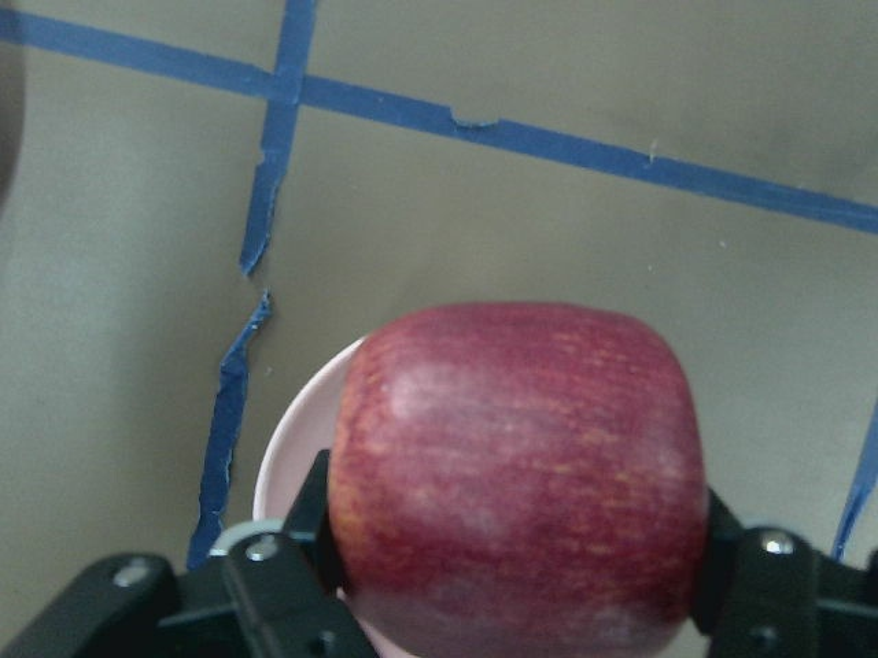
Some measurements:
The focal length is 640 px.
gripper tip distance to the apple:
5 centimetres
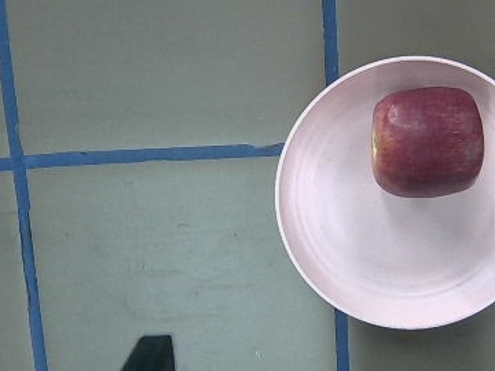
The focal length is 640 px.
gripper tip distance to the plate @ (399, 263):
33 centimetres
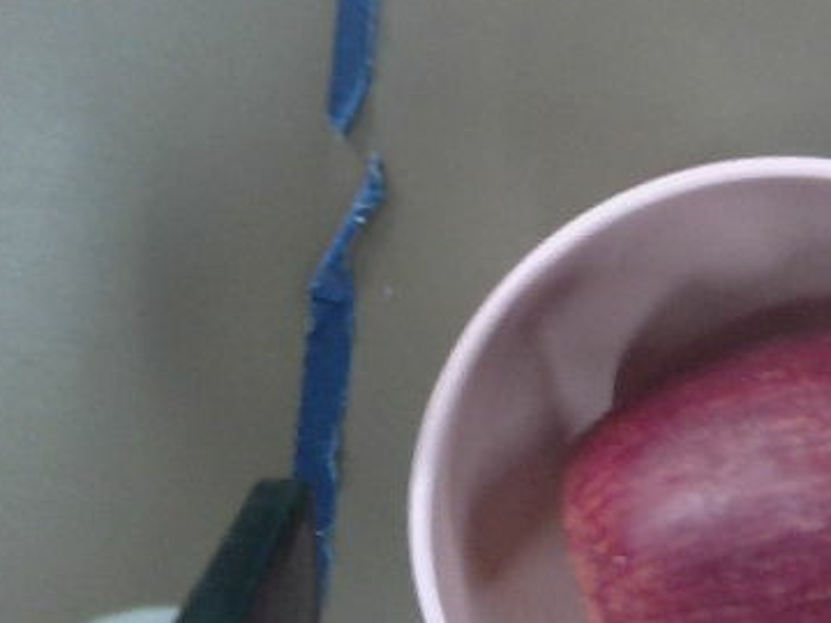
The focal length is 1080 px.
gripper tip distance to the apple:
3 centimetres
